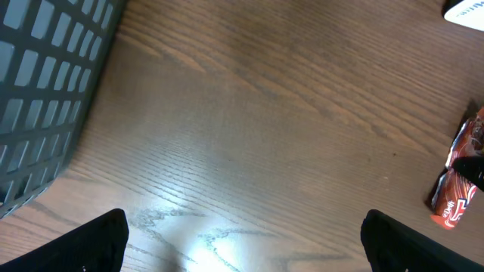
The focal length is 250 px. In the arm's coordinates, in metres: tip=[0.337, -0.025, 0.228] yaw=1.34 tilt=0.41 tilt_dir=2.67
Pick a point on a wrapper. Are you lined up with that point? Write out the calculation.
Wrapper: pixel (460, 185)
Spot straight below the gripper: (224, 150)
Offset right in the image ~ 0.333 m
Offset up in the image ~ -0.047 m
Image right, in the arm's axes = (cos(yaw), sin(yaw)) = (cos(1.34), sin(1.34)) = (0.229, 0.973)
Image up, in the arm's axes = (-sin(yaw), cos(yaw)) = (-0.973, 0.229)
Move = offset right * image right + offset up * image up = 0.333 * (0.229, 0.973) + (-0.047) * (-0.973, 0.229) = (0.122, 0.313) m
Goal = tip + move = (0.337, -0.025) + (0.122, 0.313) = (0.459, 0.288) m
Distance to move = sqrt(0.122**2 + 0.313**2) = 0.336 m
Lined up (within 0.02 m)? 0.336 >= 0.02, so no
